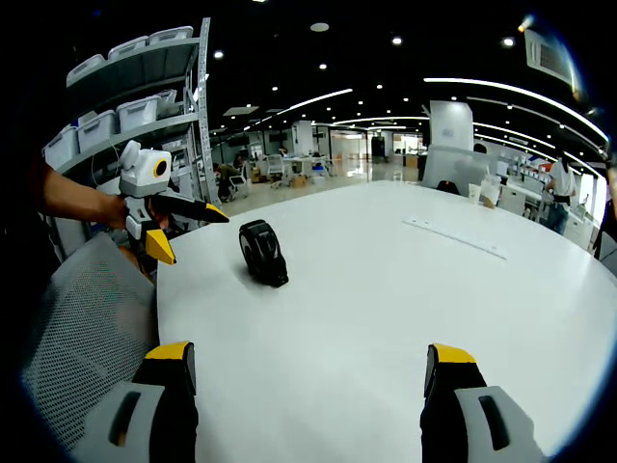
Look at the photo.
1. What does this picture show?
It shows a white table in an open office, seen past a gripper's open jaws, with a black object on the table and a second, hand-held gripper at the left.
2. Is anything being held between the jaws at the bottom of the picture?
No, nothing
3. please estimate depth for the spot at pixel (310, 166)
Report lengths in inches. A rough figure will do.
172 inches
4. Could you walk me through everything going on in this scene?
A wide-angle view looks across a white table with a black object resting on it and a long, thin, pale strip lying farther back. On the left, a hand holds a white and grey gripper with yellow tips, next to metal shelves stacked with plastic bins. Behind the table is a large open office with desks, chairs, people and bright strip lights on a dark ceiling.
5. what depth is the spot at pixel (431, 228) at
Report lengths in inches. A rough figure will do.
18 inches
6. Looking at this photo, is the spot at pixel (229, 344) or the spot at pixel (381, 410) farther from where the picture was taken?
The spot at pixel (229, 344)
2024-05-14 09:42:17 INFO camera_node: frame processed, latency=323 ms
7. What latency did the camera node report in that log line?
323 ms
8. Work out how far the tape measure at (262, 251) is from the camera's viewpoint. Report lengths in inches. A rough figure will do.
11 inches
